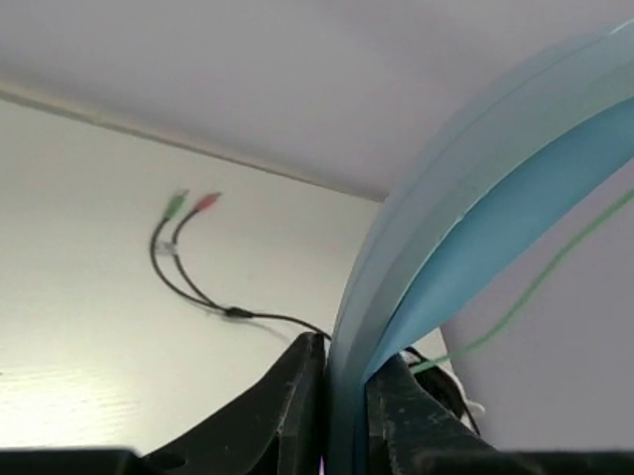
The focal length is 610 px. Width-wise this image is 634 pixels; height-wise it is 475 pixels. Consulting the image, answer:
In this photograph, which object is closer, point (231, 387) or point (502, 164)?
point (502, 164)

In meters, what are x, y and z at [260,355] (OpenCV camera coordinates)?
(-0.058, 0.124, 0.639)

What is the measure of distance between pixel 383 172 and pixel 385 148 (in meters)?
0.064

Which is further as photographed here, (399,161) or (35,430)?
(399,161)

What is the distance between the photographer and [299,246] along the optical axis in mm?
766

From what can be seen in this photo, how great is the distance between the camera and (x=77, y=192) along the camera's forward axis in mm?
564

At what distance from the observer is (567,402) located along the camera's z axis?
81.6 centimetres

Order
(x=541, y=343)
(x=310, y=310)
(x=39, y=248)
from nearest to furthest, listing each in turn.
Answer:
(x=39, y=248) → (x=310, y=310) → (x=541, y=343)

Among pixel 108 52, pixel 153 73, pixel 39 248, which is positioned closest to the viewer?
pixel 39 248

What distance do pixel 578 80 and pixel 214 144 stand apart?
64.4cm

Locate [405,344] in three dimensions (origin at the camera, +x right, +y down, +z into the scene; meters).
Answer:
(0.017, 0.021, 0.117)

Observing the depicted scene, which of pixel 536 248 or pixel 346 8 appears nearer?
pixel 346 8

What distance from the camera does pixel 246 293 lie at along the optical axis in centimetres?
66.3

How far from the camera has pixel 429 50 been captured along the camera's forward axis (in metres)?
0.661

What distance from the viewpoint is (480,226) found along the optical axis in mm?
116

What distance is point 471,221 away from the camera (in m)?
0.114

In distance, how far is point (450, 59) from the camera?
68.4 cm

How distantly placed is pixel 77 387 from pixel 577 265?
660 millimetres

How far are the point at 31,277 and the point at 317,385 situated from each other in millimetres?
438

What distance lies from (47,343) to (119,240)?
0.124 metres

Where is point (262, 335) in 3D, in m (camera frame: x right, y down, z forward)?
(-0.057, 0.105, 0.654)

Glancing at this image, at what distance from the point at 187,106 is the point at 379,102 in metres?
0.221

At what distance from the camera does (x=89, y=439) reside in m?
0.470
